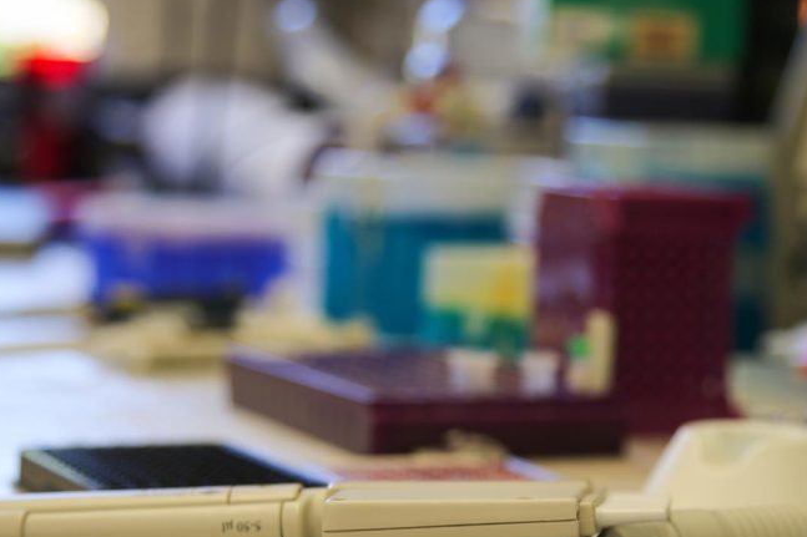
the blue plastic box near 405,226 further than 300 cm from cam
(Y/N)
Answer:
N
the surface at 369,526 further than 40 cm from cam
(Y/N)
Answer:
Y
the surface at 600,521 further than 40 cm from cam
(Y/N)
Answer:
Y
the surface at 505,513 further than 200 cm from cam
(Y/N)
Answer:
N
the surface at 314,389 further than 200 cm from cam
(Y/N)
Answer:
N
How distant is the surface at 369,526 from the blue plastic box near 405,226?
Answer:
26.6 in
